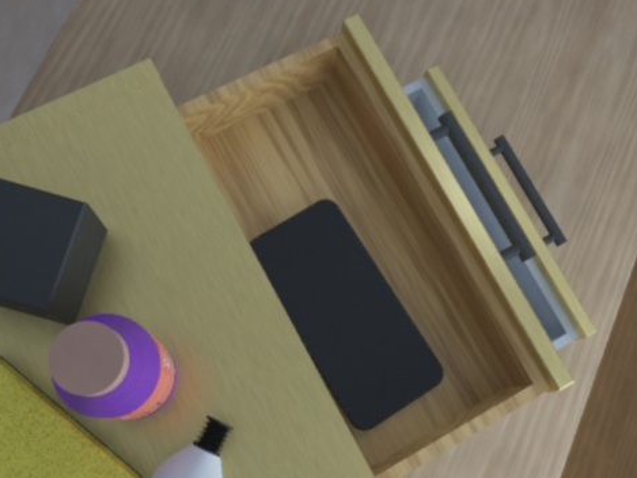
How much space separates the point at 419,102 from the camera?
737 mm

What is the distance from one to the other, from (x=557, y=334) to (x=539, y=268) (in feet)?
0.213

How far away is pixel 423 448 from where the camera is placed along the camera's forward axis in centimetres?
46.7

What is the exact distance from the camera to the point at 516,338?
48.8cm

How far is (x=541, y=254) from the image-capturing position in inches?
26.46

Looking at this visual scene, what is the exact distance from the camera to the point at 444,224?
1.647 feet

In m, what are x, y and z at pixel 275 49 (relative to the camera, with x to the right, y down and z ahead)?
(-0.044, -0.193, 0.790)

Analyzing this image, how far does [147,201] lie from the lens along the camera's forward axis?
460mm

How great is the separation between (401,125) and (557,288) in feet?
0.822

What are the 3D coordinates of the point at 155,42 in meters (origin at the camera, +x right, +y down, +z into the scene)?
(-0.163, -0.197, 0.781)

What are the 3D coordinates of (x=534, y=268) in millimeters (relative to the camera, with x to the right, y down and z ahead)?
(193, 26, 682)

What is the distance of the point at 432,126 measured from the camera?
28.88 inches

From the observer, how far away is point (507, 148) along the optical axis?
0.724 m

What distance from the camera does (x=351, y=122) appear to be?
0.572 m
